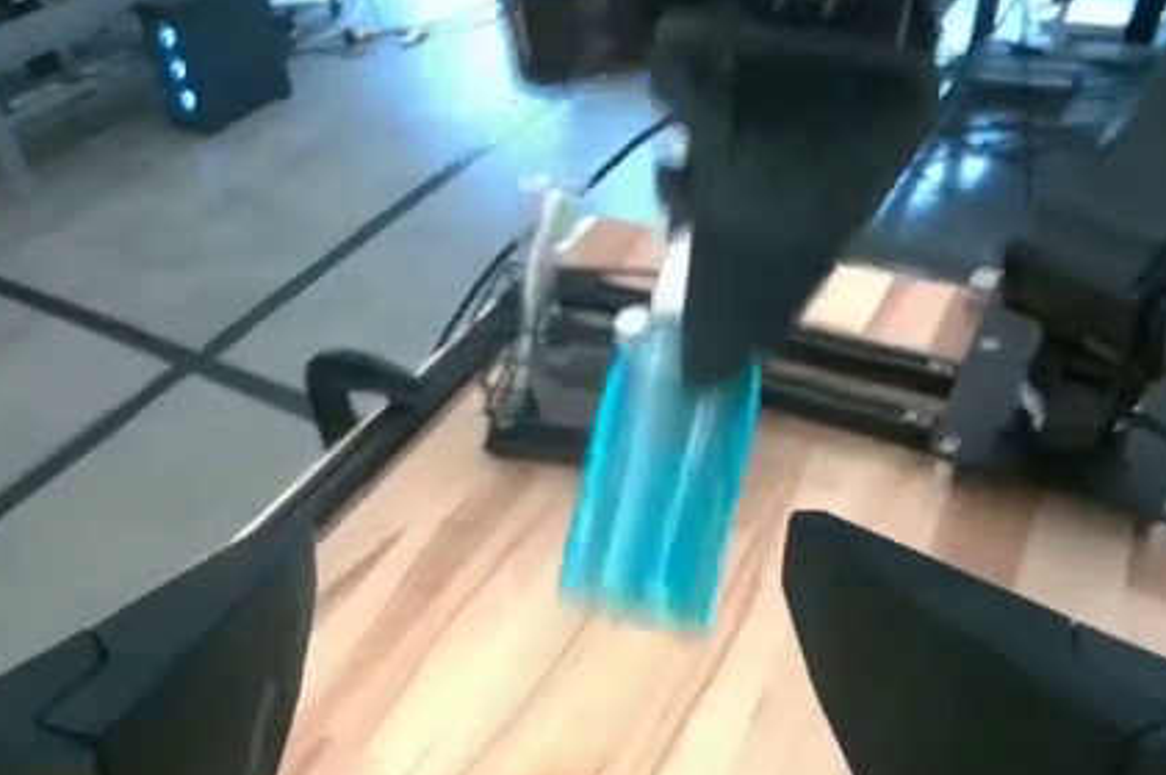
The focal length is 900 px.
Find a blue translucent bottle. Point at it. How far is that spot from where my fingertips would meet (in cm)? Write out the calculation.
Where the fingertips would meet: pixel (562, 541), depth ≈ 11.0 cm
Blue translucent bottle: pixel (674, 433), depth ≈ 20.0 cm
Ahead = object depth - fingertip depth = 20.0 - 11.0 = 9.0 cm
Right of the fingertips ≈ 3.3 cm
Down from the fingertips ≈ -0.8 cm
Total distance = √(ahead² + right² + down²) = √(9.0² + 3.3² + (-0.8)²) = 9.6 cm
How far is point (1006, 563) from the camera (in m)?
0.466
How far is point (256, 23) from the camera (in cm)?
346.0
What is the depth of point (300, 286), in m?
2.460
